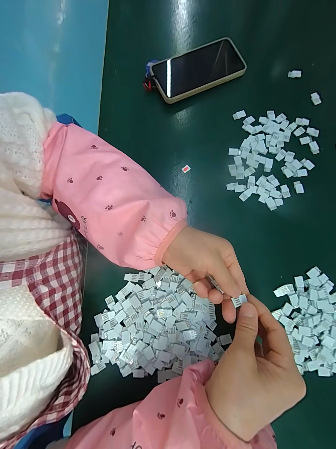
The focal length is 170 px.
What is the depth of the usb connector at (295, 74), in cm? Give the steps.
Opposite edges: (287, 74), (301, 74)
Physical size ≈ 2.6 cm
Size in pixels = 301 - 287 = 14 px
Distance = focal length · physical size / size in pixels = 170 · 2.6 / 14 = 31.6 cm
